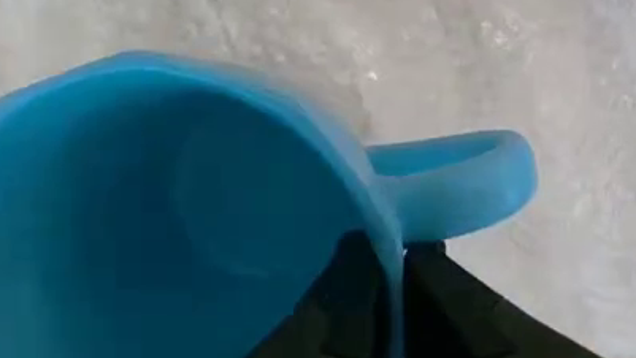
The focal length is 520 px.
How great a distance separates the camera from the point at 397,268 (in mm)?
88

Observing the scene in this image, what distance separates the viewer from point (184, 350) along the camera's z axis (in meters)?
0.133

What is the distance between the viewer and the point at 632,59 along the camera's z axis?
22.7 centimetres

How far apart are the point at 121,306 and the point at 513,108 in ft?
0.588

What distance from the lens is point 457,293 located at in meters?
0.076

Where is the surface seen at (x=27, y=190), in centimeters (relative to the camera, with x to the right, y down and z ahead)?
(-6.3, 0.3, 11.4)

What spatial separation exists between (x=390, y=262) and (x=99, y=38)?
180 mm

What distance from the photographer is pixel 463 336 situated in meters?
0.063

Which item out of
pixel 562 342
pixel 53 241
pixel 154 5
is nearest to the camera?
pixel 562 342

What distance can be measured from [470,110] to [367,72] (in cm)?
4.9

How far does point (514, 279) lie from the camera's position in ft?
0.782

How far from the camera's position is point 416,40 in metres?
0.222

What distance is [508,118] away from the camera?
0.228 metres

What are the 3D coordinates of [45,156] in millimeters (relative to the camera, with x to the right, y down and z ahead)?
(-59, -5, 114)

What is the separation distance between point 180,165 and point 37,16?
0.116m

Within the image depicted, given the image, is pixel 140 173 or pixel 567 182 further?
pixel 567 182

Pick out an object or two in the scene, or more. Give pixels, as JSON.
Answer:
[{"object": "handle", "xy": [462, 178]}]

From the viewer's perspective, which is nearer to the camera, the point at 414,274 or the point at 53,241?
the point at 414,274
